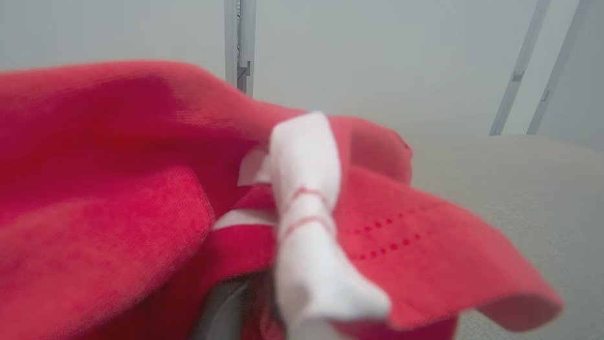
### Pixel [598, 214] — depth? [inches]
~18.5 in.

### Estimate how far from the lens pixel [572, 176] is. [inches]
~22.1 in.

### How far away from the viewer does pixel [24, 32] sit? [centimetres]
~54.6 cm.

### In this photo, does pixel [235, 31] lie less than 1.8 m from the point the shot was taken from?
Yes.

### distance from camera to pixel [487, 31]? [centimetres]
~114.9 cm.

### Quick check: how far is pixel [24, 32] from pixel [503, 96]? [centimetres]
~149.5 cm.

